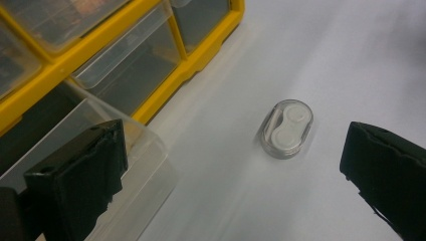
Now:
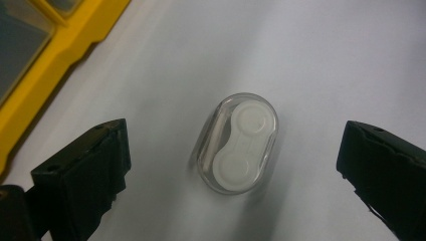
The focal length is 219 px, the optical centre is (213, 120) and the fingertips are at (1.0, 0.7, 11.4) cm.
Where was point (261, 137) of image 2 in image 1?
[302, 123]
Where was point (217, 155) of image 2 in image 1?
[275, 130]
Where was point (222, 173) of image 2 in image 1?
[277, 140]
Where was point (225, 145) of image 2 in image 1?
[279, 125]
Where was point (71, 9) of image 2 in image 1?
[190, 52]
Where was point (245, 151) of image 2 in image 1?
[292, 129]
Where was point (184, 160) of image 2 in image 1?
[251, 137]
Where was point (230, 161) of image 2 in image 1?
[282, 134]
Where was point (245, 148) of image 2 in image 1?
[292, 128]
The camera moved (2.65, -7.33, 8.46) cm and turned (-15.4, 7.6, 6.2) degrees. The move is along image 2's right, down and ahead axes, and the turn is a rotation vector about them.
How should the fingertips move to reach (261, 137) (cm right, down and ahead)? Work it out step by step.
Match in image 1: (302, 123)
Lens distortion: small
Corrected for the turn = (302, 123) rotated by (15.4, -7.6, -6.2) degrees = (269, 56)
Parallax in y = 56 - 137 = -81 px
Pixels from centre = 56 - 120 = -64 px
Depth = (focal length · move down - pixels from centre · move ahead) / parallax = (219 · (-7.33) - (-64) · 8.46) / (-81) = (-1605.27 - (-541.44)) / (-81) = -1063.83 / (-81) = 13.1 cm
Right of the camera = (x - centre x) · depth / focal length = (261 - 213) · 13.1 / 219 = 2.9 cm
Down from the camera = (y - centre y) · depth / focal length = (137 - 120) · 13.1 / 219 = 1.0 cm
From the fingertips = (right, down, depth) - fingertips = (2.9, 1.0, 13.1) - (1.0, 0.7, 11.4) = (1.9, 0.3, 1.7) cm
Would closing now pinch that exact spot? no
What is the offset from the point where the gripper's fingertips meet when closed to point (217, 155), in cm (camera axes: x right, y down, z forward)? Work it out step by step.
Match in image 1: (275, 130)
Lens distortion: small
Corrected for the turn = (275, 130) rotated by (15.4, -7.6, -6.2) degrees = (243, 66)
Parallax in y = 66 - 155 = -89 px
Pixels from centre = 66 - 120 = -54 px
Depth = (focal length · move down - pixels from centre · move ahead) / parallax = (219 · (-7.33) - (-54) · 8.46) / (-89) = (-1605.27 - (-456.84)) / (-89) = -1148.43 / (-89) = 12.9 cm
Right of the camera = (x - centre x) · depth / focal length = (217 - 213) · 12.9 / 219 = 0.2 cm
Down from the camera = (y - centre y) · depth / focal length = (155 - 120) · 12.9 / 219 = 2.1 cm
From the fingertips = (right, down, depth) - fingertips = (0.2, 2.1, 12.9) - (1.0, 0.7, 11.4) = (-0.8, 1.4, 1.5) cm
Would closing now pinch that exact spot? maybe
